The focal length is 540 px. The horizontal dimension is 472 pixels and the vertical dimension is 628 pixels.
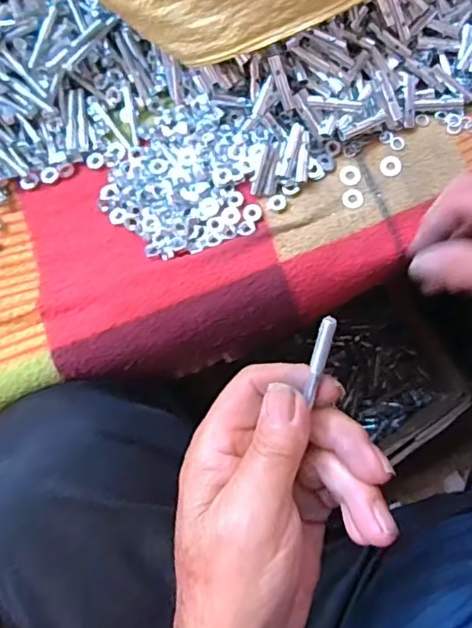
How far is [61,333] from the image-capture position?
440 mm

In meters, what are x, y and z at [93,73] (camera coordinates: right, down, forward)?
(-0.117, -0.206, 0.456)

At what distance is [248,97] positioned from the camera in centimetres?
42.7

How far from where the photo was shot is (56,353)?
440 millimetres

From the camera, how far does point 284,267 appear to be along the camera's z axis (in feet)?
1.39

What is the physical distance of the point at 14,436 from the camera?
421mm

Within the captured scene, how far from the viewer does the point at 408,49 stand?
411mm

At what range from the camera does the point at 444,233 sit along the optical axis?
0.31m

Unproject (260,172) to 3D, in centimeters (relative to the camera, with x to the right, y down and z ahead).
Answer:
(2.2, -11.8, 43.3)

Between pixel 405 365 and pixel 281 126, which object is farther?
pixel 405 365

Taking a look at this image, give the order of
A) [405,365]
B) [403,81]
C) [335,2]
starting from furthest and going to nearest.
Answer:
[405,365] → [403,81] → [335,2]

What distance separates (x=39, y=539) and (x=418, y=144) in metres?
0.39

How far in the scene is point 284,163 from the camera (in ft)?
1.40

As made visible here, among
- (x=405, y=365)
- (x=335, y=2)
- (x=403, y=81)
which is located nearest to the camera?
(x=335, y=2)

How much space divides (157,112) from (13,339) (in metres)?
0.21

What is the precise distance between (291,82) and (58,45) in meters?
0.19

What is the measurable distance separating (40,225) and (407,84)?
32.5 centimetres

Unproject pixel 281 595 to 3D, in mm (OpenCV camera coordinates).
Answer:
(24, 118, 261)

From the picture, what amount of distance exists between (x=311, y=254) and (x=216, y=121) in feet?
0.46

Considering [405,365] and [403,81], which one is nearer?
[403,81]

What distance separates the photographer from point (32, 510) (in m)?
0.39

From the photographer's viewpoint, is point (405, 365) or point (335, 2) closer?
point (335, 2)

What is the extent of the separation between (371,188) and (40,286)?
0.28m
